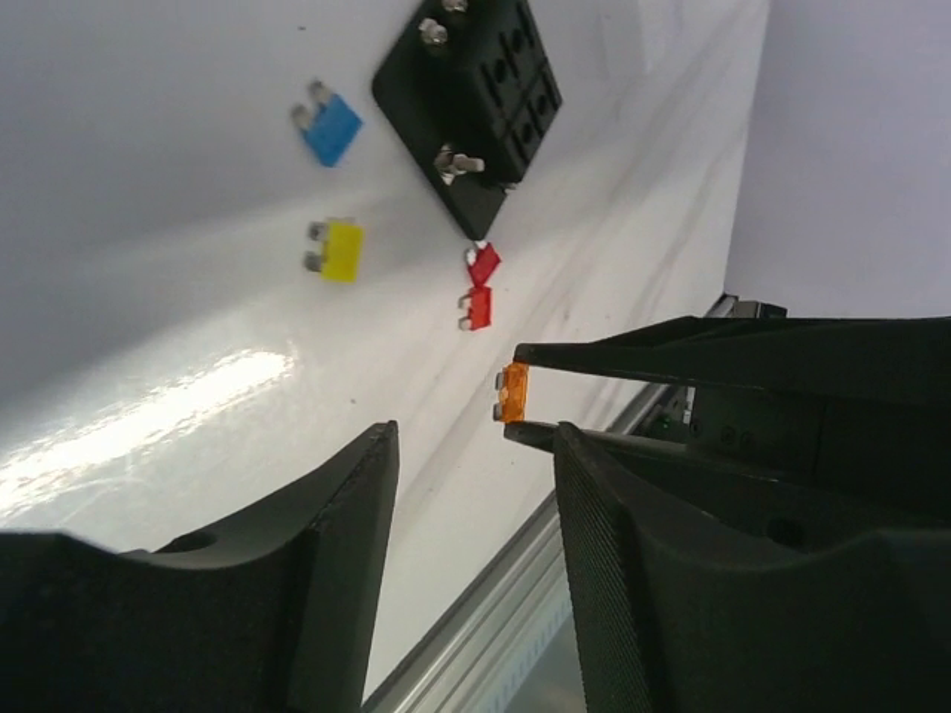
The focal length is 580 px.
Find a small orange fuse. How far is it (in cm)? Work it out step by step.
Pixel: (513, 379)
Edge pixels: (509, 422), (512, 363)
Span in the image = √((512 - 509)² + (422 - 363)²) = 59 px
Actual span ≈ 1.8 cm
Distance = focal length × actual span / span in the image = 580 × 1.8 / 59 = 17.7 cm
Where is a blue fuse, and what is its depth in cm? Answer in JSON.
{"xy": [329, 127], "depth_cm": 17.5}
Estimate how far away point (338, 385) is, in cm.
21.0
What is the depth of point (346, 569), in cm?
9.8
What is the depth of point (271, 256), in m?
0.173
